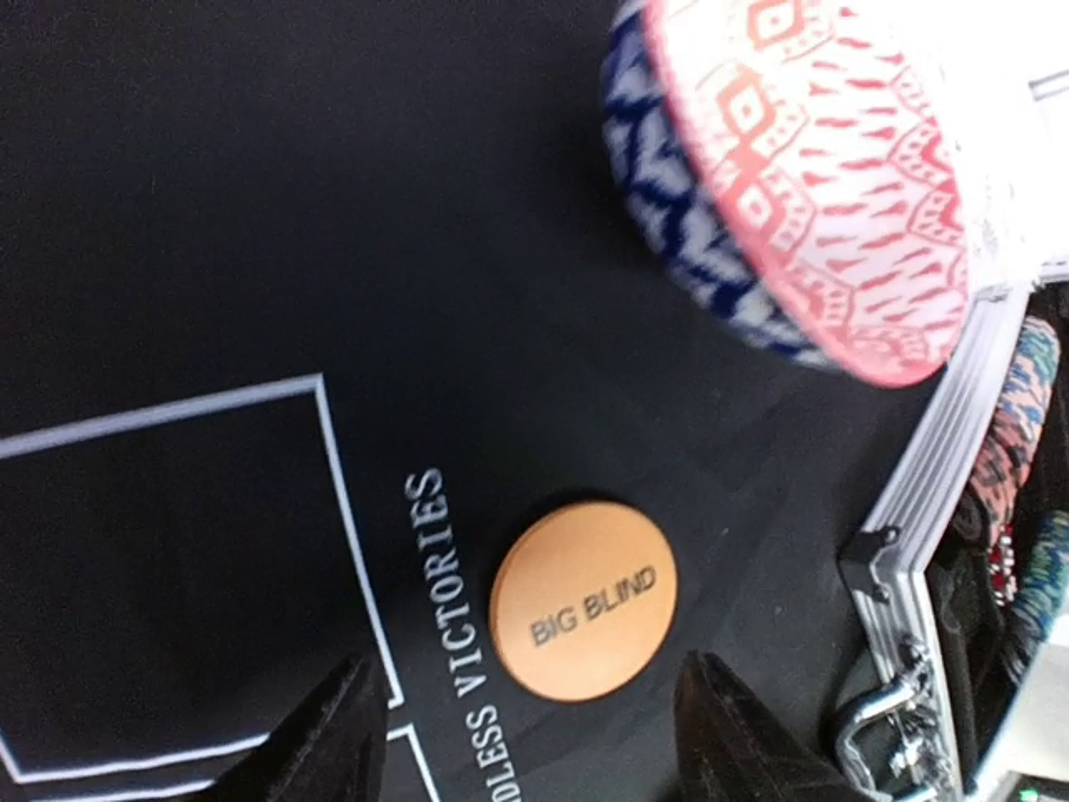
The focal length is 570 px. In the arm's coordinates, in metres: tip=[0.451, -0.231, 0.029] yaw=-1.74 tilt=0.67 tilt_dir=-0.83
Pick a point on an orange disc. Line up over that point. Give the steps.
Orange disc: pixel (588, 583)
Going straight down, the gripper lands at: (479, 638)
Offset right in the picture ≈ 0.026 m
Offset up in the picture ≈ 0.009 m
Picture right, in the arm's axes = (cos(yaw), sin(yaw)) = (cos(-1.74), sin(-1.74)) = (-0.168, -0.986)
Picture up, in the arm's axes = (-sin(yaw), cos(yaw)) = (0.986, -0.168)
Move = offset right × picture right + offset up × picture up = 0.026 × (-0.168, -0.986) + 0.009 × (0.986, -0.168) = (0.005, -0.027) m
New position = tip + move = (0.451, -0.231) + (0.005, -0.027) = (0.456, -0.258) m
Length of the move = √(0.005² + (-0.027)²) = 0.027 m
Lined up already (within 0.02 m)? 0.027 ≥ 0.02, so no
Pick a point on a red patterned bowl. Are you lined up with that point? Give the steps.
Red patterned bowl: pixel (807, 126)
Going straight down, the gripper lands at: (479, 638)
Offset right in the picture ≈ 0.094 m
Offset up in the picture ≈ 0.136 m
Picture right, in the arm's axes = (cos(yaw), sin(yaw)) = (cos(-1.74), sin(-1.74)) = (-0.168, -0.986)
Picture up, in the arm's axes = (-sin(yaw), cos(yaw)) = (0.986, -0.168)
Move = offset right × picture right + offset up × picture up = 0.094 × (-0.168, -0.986) + 0.136 × (0.986, -0.168) = (0.118, -0.116) m
New position = tip + move = (0.451, -0.231) + (0.118, -0.116) = (0.569, -0.347) m
Length of the move = √(0.118² + (-0.116)²) = 0.165 m
Lined up (within 0.02 m)? 0.165 ≥ 0.02, so no
